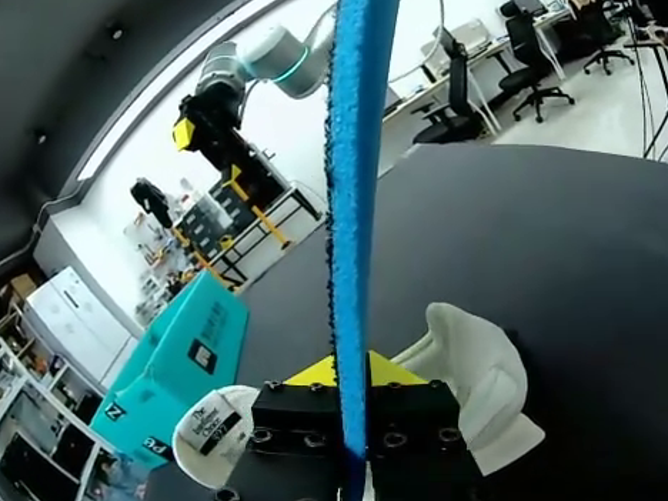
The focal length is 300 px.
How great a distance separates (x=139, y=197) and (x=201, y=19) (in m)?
1.886

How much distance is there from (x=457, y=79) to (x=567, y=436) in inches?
94.97

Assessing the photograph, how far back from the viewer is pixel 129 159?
112.42 inches

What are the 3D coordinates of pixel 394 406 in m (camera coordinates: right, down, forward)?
(0.016, 0.043, 0.073)

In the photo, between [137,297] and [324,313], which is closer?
[324,313]

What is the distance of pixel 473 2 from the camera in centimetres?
255.0

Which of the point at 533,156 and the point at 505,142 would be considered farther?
the point at 505,142

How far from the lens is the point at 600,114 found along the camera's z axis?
1451mm

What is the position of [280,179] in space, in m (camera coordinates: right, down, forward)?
(-0.520, -0.679, 2.811)

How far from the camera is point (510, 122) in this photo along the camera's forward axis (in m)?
2.505

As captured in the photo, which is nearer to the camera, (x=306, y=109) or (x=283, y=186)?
(x=283, y=186)

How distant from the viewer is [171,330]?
455 mm

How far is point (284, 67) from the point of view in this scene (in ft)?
1.644

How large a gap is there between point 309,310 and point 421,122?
2.860 meters

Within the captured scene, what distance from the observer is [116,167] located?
112.68 inches

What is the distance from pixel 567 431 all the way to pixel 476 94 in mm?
3371

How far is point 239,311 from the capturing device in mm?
704
